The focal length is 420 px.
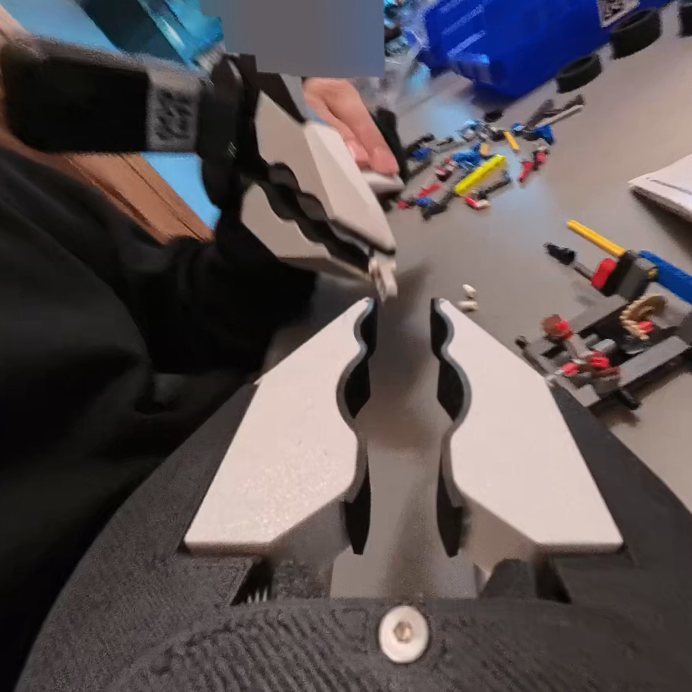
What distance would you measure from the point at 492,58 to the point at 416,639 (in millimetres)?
540

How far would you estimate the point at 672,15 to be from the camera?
376 millimetres

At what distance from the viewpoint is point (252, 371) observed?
422 mm

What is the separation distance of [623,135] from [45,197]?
0.453 m

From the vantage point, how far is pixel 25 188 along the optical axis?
0.366 metres

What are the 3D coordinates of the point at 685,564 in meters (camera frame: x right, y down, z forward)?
(0.049, 0.031, 0.055)

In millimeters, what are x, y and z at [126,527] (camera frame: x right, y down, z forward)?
(-33, 28, 71)

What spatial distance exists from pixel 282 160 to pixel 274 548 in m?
0.169

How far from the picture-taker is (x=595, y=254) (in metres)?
0.221

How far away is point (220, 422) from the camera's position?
8.9 centimetres

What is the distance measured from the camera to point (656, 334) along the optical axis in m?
0.158

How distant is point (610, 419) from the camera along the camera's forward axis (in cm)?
15.5

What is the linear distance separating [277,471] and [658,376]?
0.158 m

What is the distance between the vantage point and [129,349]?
1.065ft

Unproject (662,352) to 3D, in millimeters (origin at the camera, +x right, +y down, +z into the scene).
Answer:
(123, 3, 147)

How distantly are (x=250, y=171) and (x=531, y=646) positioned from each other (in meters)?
0.231

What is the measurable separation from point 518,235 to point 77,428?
310 millimetres

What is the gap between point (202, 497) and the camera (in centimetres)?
7.4
